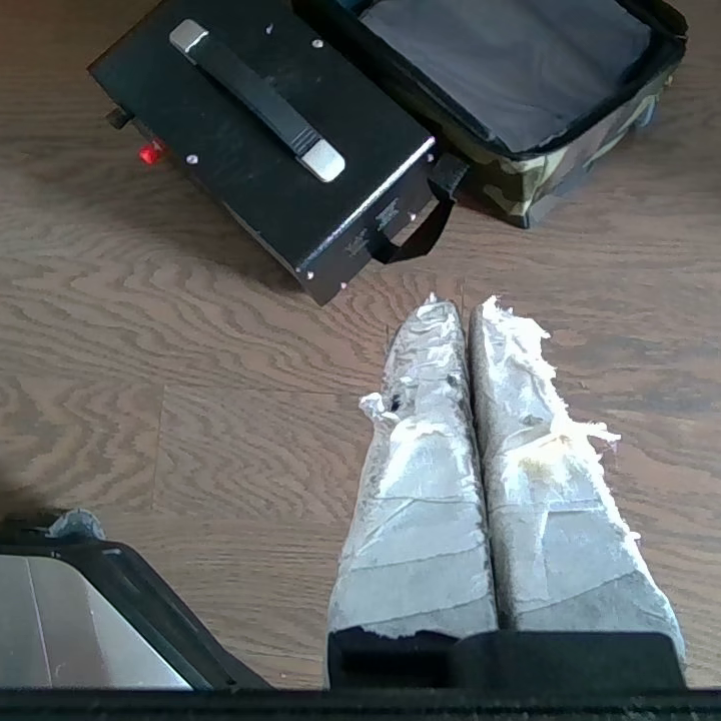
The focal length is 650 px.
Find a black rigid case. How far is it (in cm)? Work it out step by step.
Pixel: (322, 223)
Edges: (221, 202), (345, 60)
Apparent size = sqrt((345 - 221)^2 + (202 - 60)^2) = 189 px
Real size: about 16.5 cm
Depth = focal length * real size / apparent size = 650 * 16.5 / 189 = 56.7 cm
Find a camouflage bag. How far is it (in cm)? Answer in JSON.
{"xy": [519, 181], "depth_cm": 57.3}
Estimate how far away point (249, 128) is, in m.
0.553
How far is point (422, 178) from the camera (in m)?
0.587
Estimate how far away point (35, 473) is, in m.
0.657
